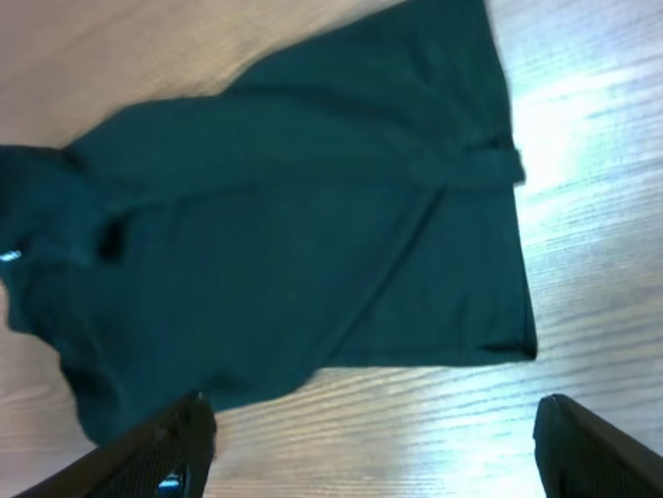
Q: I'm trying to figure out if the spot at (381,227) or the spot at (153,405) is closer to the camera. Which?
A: spot at (381,227)
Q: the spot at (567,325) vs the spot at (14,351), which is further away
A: spot at (14,351)
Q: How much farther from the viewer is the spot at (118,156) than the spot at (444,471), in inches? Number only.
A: 4.7
